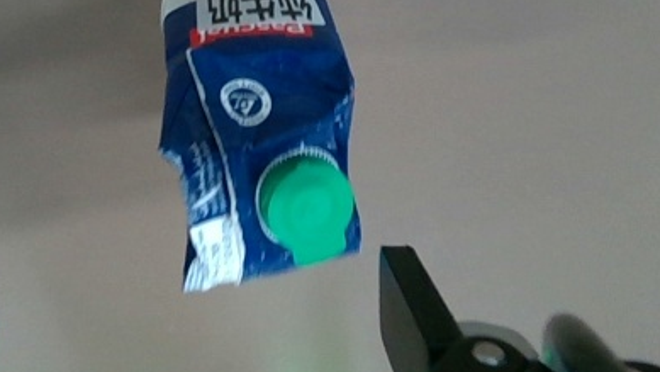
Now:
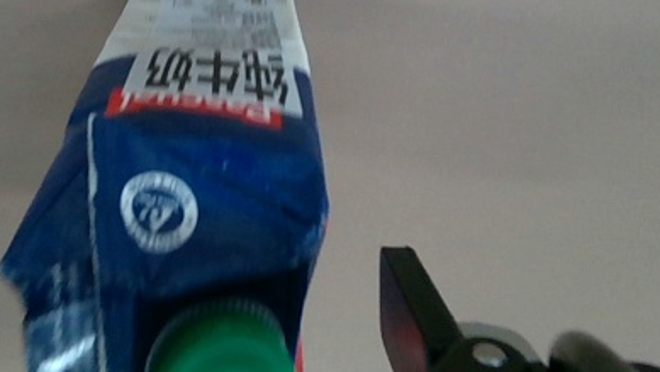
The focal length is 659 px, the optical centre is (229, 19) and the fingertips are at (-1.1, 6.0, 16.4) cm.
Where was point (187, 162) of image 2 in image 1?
[256, 68]
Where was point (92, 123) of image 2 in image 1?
[190, 54]
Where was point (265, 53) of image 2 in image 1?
out of view
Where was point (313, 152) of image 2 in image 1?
[337, 47]
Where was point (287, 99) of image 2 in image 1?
[312, 14]
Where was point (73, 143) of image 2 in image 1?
[178, 70]
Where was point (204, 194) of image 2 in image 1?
[272, 87]
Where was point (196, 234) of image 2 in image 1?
[272, 111]
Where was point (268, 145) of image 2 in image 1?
[307, 48]
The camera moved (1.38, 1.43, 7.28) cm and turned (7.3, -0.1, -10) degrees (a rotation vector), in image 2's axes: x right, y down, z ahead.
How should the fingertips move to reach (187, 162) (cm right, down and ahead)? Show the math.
Match in image 1: (256, 68)
Lens distortion: small
With the camera's turn undone = (256, 68) rotated by (-7.3, 0.1, 10) degrees = (241, 157)
Shift in x = 241 - 187 = 54 px
Pixels from centre = 241 - 229 = 12 px
Depth = (focal length * move right - pixels from centre * move ahead) / shift = (659 * 1.38 - 12 * 7.28) / 54 = (909.42 - 87.36) / 54 = 822.06 / 54 = 15.2 cm
Right of the camera = (x - centre x) * depth / focal length = (187 - 229) * 15.2 / 659 = -1.0 cm
Down from the camera = (y - centre y) * depth / focal length = (162 - 19) * 15.2 / 659 = 3.3 cm
From the fingertips = (right, down, depth) - fingertips = (-1.0, 3.3, 15.2) - (-1.1, 6.0, 16.4) = (0.1, -2.7, -1.2) cm
Between the fingers? no
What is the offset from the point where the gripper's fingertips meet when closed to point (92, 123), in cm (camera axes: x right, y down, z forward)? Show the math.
Match in image 1: (190, 54)
Lens distortion: small
With the camera's turn undone = (190, 54) rotated by (-7.3, 0.1, 10) degrees = (178, 131)
Shift in x = 178 - 92 = 86 px
Pixels from centre = 178 - 229 = -51 px
Depth = (focal length * move right - pixels from centre * move ahead) / shift = (659 * 1.38 - (-51) * 7.28) / 86 = (909.42 - (-371.28)) / 86 = 1280.7 / 86 = 14.9 cm
Right of the camera = (x - centre x) * depth / focal length = (92 - 229) * 14.9 / 659 = -3.1 cm
Down from the camera = (y - centre y) * depth / focal length = (123 - 19) * 14.9 / 659 = 2.4 cm
From the fingertips = (right, down, depth) - fingertips = (-3.1, 2.4, 14.9) - (-1.1, 6.0, 16.4) = (-2.0, -3.6, -1.5) cm
Between the fingers? no
